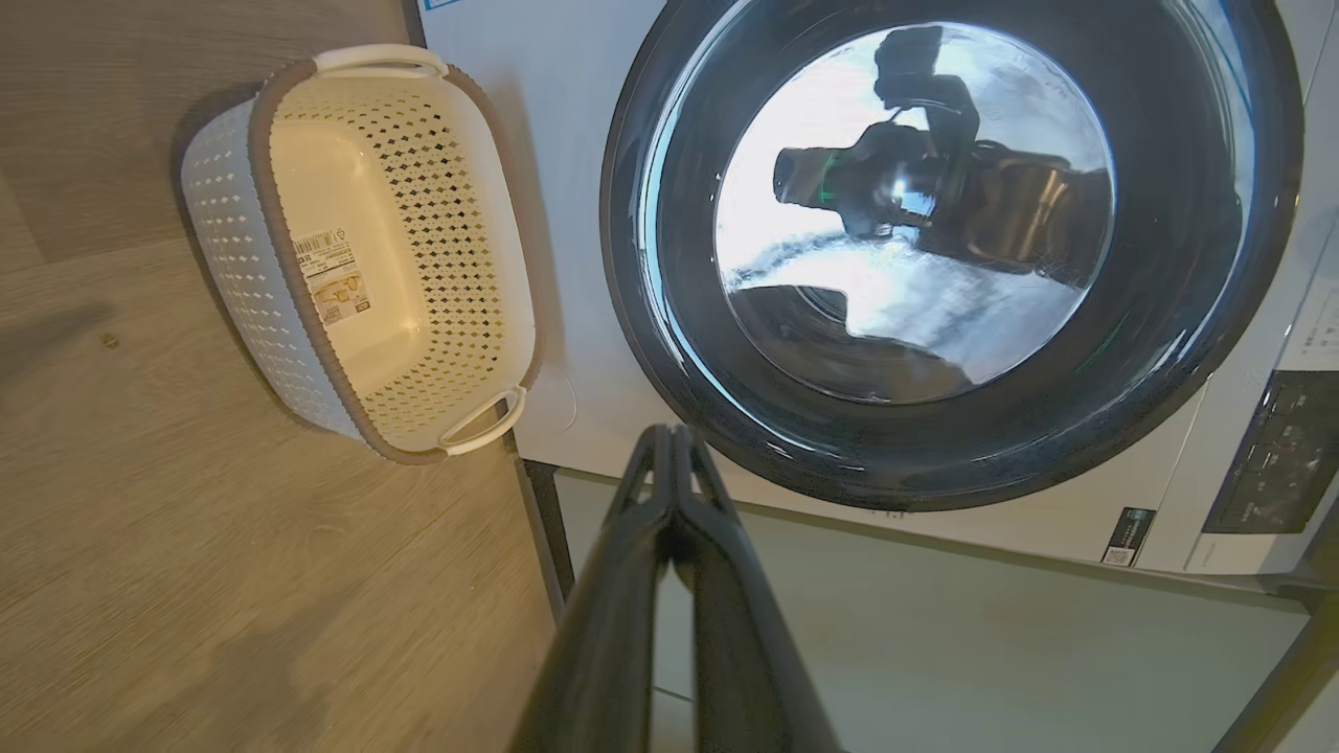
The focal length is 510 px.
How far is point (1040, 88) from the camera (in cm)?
35.6
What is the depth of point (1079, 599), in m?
0.479
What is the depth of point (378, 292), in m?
0.514
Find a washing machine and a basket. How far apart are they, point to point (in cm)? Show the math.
Washing machine: at (936, 249), depth ≈ 42.3 cm
Basket: at (346, 191), depth ≈ 47.7 cm
Gap across the image ≈ 53.3 cm
Depth gap = 47.7 − 42.3 = 5.4 cm
Straight-line distance = √(gap across the image² + depth gap²) = √(53.3² + 5.4²) = 53.6 cm
